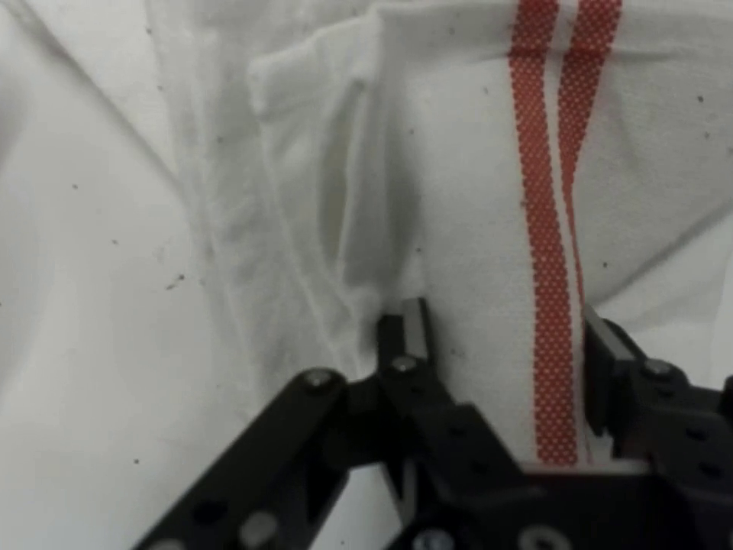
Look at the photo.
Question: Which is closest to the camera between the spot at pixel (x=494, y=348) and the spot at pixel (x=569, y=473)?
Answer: The spot at pixel (x=569, y=473)

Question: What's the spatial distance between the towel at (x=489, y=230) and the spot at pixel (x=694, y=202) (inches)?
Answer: Around 2.6 inches

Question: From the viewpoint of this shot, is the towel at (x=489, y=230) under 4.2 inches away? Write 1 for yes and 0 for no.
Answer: 0

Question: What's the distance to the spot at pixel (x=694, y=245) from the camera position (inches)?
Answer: Around 6.6 inches

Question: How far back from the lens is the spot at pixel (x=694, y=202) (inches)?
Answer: Around 6.3 inches

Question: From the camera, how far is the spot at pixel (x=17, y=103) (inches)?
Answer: Around 7.5 inches

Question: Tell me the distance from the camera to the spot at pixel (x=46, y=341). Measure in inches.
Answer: Around 7.6 inches

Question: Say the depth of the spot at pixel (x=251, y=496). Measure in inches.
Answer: Around 3.4 inches

